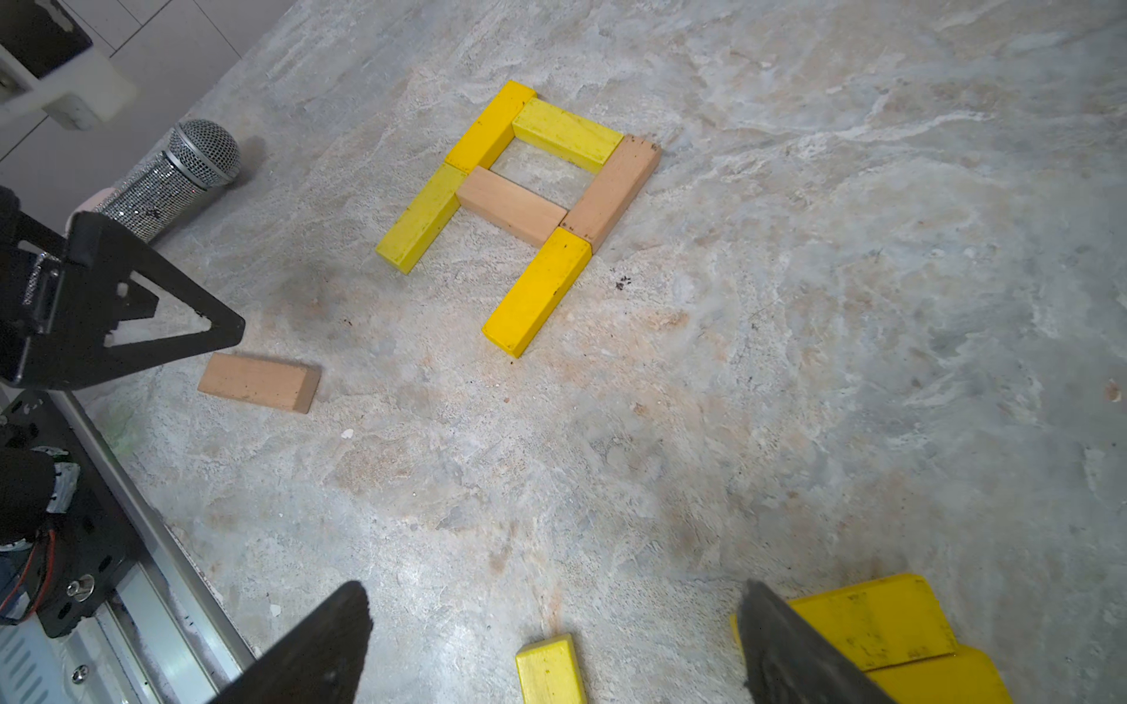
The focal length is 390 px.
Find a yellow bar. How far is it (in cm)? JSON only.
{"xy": [428, 213], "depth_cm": 31.3}
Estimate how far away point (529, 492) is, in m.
0.246
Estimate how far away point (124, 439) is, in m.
0.317
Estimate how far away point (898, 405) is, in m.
0.223
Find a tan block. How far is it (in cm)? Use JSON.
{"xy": [616, 184], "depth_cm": 28.8}
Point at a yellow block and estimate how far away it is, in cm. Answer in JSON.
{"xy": [530, 301], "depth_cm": 27.2}
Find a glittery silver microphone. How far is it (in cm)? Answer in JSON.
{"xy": [170, 182], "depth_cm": 35.1}
